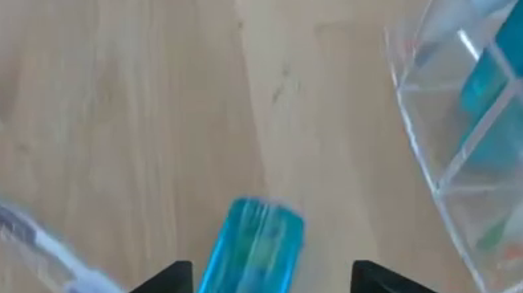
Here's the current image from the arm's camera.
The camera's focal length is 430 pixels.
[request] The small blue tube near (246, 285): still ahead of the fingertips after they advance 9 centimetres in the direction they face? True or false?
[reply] false
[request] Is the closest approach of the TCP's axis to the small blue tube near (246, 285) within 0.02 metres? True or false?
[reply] false
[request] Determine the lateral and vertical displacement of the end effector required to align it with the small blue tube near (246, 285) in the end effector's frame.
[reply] 0.4 centimetres to the left, then 3.8 centimetres down
